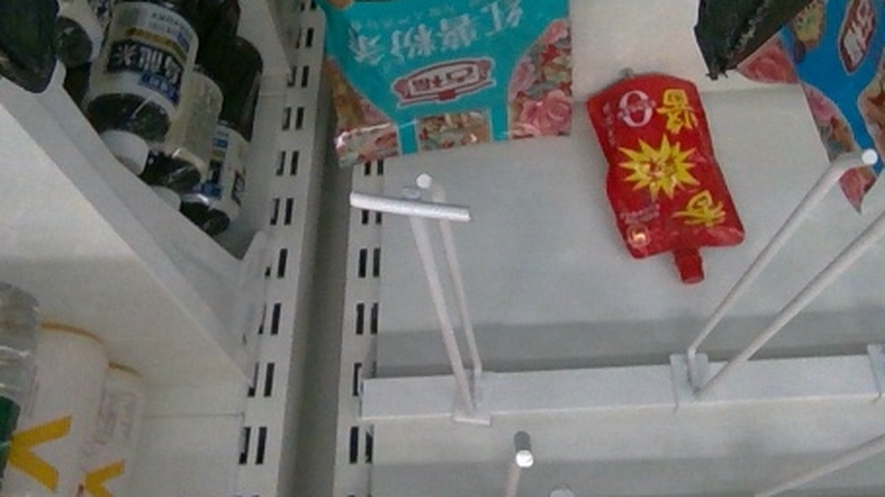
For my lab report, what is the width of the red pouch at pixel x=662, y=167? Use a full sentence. A gripper closing on the red pouch at pixel x=662, y=167 needs an opening of about 8.9 cm.
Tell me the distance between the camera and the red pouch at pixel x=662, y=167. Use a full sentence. The z-distance from the camera to the red pouch at pixel x=662, y=167 is 61.8 cm.
